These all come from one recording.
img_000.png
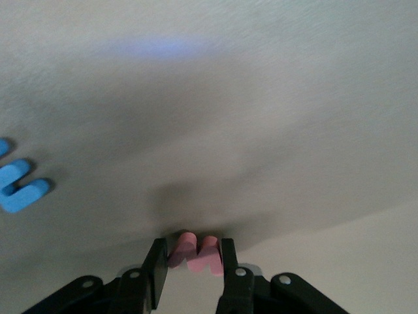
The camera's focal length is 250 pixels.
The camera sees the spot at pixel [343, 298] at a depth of 197 mm.
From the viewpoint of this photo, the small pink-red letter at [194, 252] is 150 mm away.
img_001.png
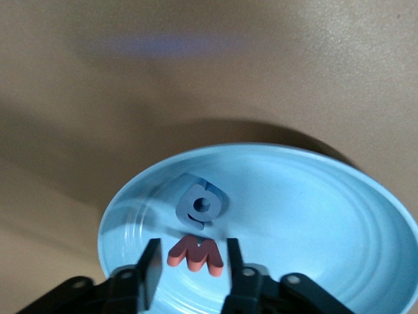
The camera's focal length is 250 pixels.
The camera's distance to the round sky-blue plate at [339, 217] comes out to 151 mm.
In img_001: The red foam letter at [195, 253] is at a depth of 163 mm.
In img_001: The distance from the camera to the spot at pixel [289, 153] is 111 mm.
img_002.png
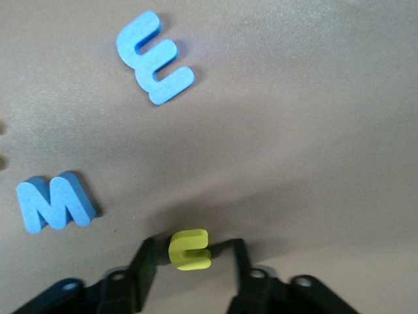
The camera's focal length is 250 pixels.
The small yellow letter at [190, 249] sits 144 mm from the camera.
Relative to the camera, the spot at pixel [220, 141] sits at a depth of 134 mm.
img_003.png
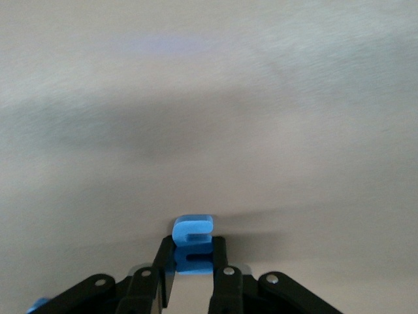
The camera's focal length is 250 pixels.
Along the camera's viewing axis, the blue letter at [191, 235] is 146 mm out.
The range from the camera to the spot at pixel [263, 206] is 149 mm.
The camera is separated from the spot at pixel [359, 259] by 157 mm.
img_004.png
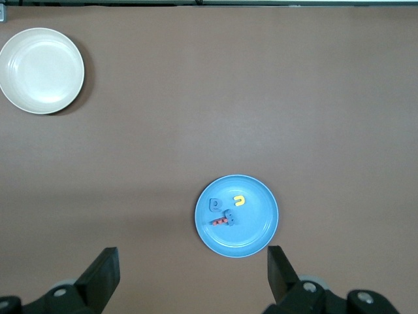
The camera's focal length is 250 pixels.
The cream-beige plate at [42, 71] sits 601 mm from the camera.
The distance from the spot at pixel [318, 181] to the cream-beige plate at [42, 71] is 719 mm.
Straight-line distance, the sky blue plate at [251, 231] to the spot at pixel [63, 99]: 553 mm.
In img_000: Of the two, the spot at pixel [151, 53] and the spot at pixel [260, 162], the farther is the spot at pixel [260, 162].
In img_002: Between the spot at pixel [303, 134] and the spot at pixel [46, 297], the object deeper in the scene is the spot at pixel [303, 134].
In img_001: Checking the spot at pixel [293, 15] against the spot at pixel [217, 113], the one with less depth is the spot at pixel [293, 15].
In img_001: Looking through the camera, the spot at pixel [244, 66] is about 121 mm away.
